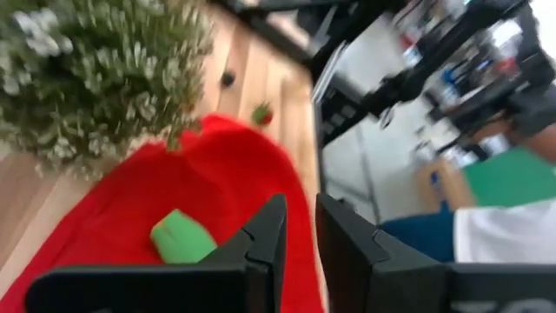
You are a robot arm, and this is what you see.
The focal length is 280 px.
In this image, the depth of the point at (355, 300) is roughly 67 millimetres.
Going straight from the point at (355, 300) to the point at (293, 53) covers 752 millimetres.
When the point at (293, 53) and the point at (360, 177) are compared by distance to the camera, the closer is the point at (293, 53).
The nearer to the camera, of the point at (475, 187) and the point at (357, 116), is the point at (357, 116).
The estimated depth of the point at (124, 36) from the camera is 163 millimetres.
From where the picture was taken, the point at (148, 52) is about 166 millimetres away.
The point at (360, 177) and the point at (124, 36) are 2574 millimetres apart.
